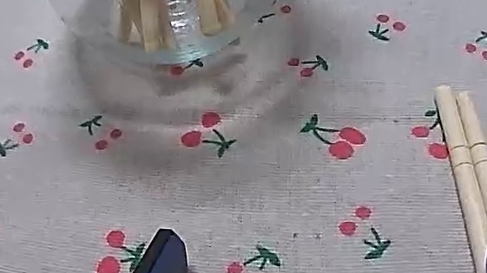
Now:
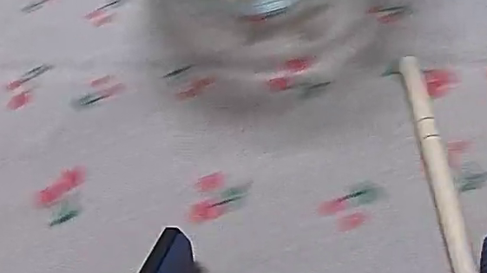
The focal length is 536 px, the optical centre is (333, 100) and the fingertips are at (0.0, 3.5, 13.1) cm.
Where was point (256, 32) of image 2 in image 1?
[172, 83]
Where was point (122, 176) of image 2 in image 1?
[36, 226]
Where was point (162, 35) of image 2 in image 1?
[81, 82]
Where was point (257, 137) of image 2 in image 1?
[165, 192]
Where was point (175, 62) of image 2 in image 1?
[91, 112]
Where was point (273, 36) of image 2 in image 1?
[188, 88]
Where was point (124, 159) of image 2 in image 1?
[38, 209]
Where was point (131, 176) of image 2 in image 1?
[44, 226]
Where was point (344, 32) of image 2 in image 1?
[260, 84]
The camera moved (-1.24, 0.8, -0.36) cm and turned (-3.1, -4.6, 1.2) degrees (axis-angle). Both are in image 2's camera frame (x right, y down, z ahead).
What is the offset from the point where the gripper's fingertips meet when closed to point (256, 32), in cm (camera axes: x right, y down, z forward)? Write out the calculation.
Same point in image 1: (172, 83)
Lens distortion: too large to triangulate
Depth ≈ 16.8 cm
Right of the camera = (x - centre x) · depth / focal length = (256 - 333) · 16.8 / 536 = -2.4 cm
Down from the camera = (y - centre y) · depth / focal length = (32 - 100) · 16.8 / 536 = -2.1 cm
Offset = (right, down, depth) - fingertips = (-2.4, -2.1, 16.8) - (0.0, 3.5, 13.1) = (-2.4, -5.6, 3.7) cm
Between the fingers? no
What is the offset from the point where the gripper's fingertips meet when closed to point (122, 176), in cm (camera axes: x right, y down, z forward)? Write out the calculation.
Same point in image 1: (36, 226)
Lens distortion: too large to triangulate
Depth ≈ 14.1 cm
Right of the camera ≈ -5.9 cm
Down from the camera ≈ 2.1 cm
Offset = (right, down, depth) - fingertips = (-5.9, 2.1, 14.1) - (0.0, 3.5, 13.1) = (-5.9, -1.4, 1.0) cm
Between the fingers? no
